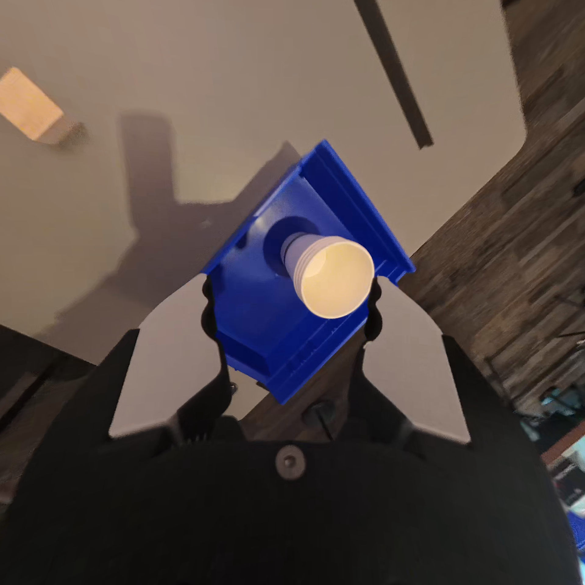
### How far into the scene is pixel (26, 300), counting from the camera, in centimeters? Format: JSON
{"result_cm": 30.6}

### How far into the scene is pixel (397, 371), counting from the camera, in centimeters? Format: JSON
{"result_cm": 7.3}

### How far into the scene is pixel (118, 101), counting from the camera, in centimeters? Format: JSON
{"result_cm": 26.0}

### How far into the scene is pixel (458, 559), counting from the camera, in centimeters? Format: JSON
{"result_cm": 3.8}

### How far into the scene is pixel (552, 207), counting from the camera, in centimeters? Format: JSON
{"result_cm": 158.2}

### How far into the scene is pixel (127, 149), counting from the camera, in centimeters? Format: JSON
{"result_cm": 27.8}

